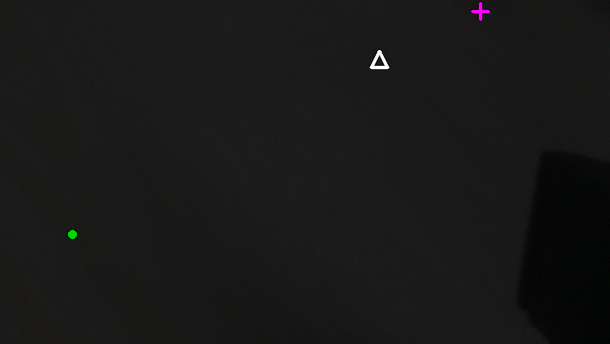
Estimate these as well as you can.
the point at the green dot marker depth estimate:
150 millimetres
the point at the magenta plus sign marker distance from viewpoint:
177 millimetres
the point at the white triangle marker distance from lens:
171 millimetres
